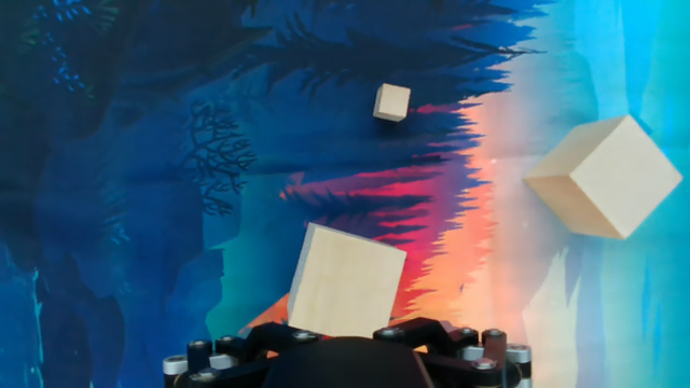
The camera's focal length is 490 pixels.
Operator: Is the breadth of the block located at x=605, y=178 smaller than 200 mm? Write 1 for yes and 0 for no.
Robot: 1
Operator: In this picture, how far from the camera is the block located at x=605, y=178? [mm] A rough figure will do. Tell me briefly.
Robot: Roughly 315 mm from the viewpoint.
